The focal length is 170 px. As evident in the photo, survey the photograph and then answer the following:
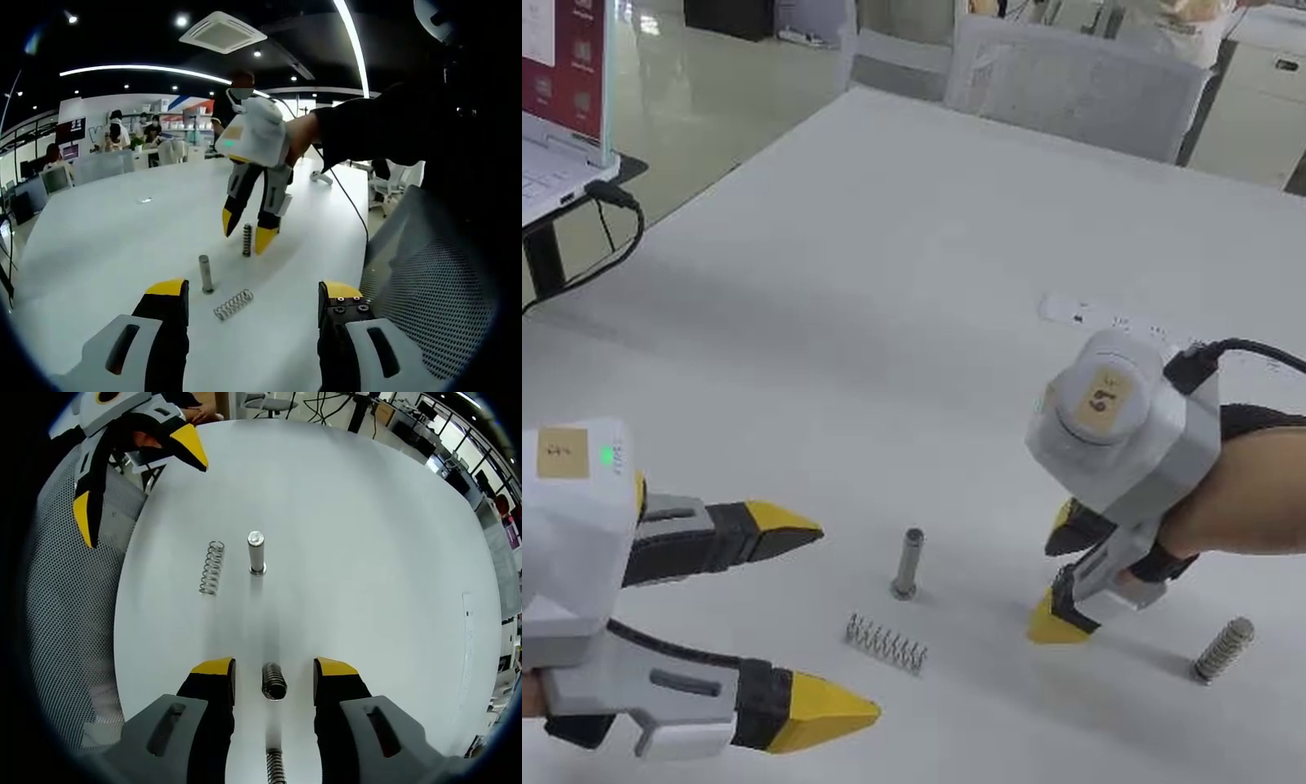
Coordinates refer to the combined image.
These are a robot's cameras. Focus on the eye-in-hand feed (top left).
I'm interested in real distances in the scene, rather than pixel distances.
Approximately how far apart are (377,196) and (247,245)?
3.327 meters

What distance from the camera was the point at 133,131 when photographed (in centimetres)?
355.5

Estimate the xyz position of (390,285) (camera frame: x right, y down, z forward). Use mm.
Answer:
(186, 119, 168)

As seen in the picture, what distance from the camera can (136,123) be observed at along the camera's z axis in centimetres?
354.4

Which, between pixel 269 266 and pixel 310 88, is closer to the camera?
pixel 269 266

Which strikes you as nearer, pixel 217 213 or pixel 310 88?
pixel 217 213

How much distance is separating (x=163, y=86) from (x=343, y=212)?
17.653 feet

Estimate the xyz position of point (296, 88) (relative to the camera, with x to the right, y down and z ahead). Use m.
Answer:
(1.168, -3.455, 4.402)

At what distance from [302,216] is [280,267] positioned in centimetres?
21.4

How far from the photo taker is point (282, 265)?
0.265 meters

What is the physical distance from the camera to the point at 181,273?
0.739 ft

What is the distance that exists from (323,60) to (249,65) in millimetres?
1833

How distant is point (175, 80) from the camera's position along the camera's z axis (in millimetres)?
3615

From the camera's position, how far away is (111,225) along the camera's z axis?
0.309m

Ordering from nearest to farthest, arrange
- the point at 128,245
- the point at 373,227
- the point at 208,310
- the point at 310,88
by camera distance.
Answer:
the point at 208,310, the point at 128,245, the point at 373,227, the point at 310,88

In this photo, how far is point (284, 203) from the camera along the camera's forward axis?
9.07 inches

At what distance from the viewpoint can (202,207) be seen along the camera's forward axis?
0.455 metres
